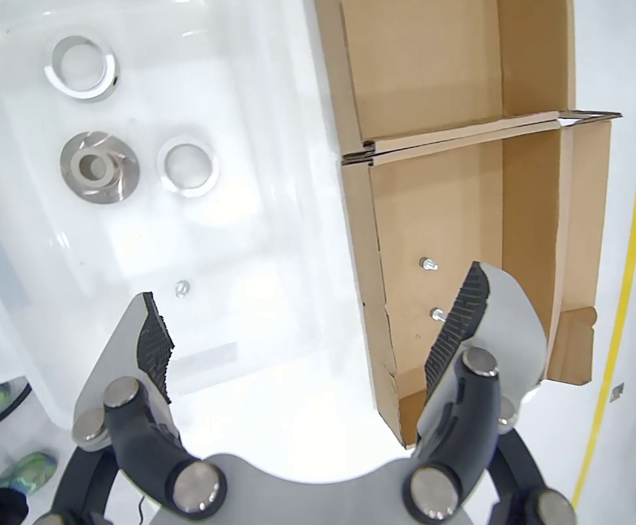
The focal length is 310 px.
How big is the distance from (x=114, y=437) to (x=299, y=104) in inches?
11.28

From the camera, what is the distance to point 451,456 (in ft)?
0.205

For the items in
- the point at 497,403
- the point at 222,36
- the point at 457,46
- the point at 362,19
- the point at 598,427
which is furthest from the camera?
the point at 598,427

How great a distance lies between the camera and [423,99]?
31.7 centimetres

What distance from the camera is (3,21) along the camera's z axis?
213 mm

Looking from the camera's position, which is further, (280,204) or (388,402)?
(388,402)

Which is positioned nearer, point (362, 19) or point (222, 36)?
point (222, 36)

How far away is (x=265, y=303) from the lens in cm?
32.2

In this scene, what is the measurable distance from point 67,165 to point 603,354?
8.084ft

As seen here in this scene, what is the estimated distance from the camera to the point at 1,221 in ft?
0.795

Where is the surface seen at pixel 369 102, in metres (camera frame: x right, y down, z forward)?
(0.046, -0.151, 0.301)

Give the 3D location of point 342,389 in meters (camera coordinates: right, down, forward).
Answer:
(0.025, 0.156, 0.379)

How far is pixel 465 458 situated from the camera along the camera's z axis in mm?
62

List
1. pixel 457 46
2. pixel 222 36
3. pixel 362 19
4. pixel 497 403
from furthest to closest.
pixel 457 46 → pixel 362 19 → pixel 222 36 → pixel 497 403

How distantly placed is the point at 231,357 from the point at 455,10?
421 mm

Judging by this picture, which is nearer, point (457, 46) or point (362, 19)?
point (362, 19)

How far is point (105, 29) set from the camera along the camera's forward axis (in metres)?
0.234

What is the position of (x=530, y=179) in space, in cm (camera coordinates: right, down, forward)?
(23.4, -9.2, 34.2)

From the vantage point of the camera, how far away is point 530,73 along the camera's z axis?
31.5cm

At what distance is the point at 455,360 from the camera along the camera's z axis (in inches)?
3.21

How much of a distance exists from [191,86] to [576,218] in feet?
1.862

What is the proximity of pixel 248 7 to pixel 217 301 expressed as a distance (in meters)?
0.256

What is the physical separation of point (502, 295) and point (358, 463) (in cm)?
42.3
